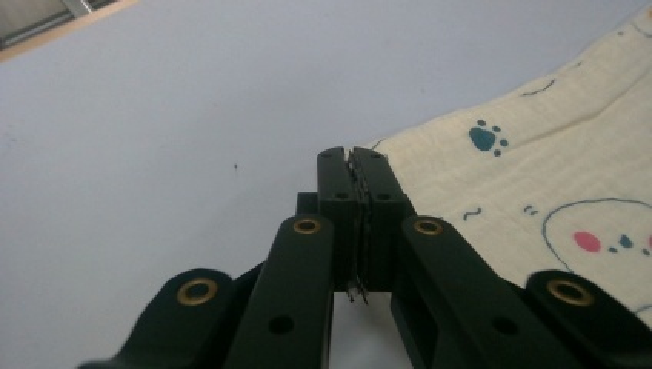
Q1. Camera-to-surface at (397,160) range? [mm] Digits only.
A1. 130

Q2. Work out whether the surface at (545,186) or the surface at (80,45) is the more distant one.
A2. surface at (80,45)

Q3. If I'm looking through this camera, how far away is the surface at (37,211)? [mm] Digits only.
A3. 128

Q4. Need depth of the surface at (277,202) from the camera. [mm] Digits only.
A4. 130

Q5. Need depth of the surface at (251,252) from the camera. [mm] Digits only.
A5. 120

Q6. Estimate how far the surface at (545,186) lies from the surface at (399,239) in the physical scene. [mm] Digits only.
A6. 87

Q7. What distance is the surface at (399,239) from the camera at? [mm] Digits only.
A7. 77

